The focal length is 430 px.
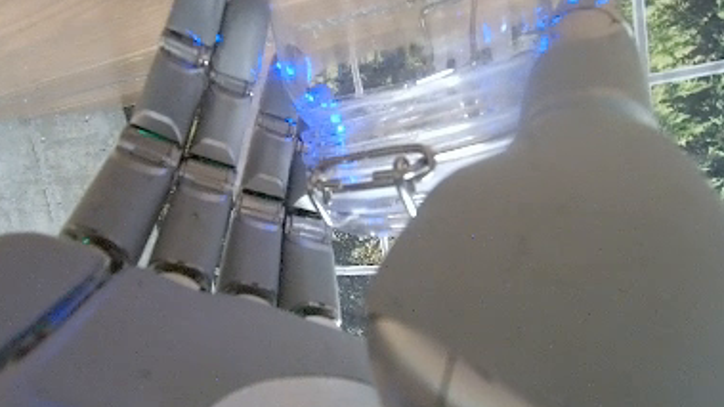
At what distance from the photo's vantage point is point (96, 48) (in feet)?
0.874

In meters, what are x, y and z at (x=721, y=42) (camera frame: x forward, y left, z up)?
(0.465, -0.355, 0.149)

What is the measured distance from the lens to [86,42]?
0.807 ft

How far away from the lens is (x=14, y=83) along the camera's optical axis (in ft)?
1.099

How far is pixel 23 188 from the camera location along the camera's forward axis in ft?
2.087

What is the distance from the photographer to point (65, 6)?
177mm

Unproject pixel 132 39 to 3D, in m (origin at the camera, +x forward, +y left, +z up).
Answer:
(0.264, 0.150, 0.100)

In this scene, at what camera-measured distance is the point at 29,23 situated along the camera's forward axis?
190mm

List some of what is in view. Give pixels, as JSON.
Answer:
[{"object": "wire clasp", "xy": [390, 180]}, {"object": "clear jar", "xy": [417, 8]}]

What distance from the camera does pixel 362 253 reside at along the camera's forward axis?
0.675 metres

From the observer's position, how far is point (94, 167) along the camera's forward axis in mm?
745
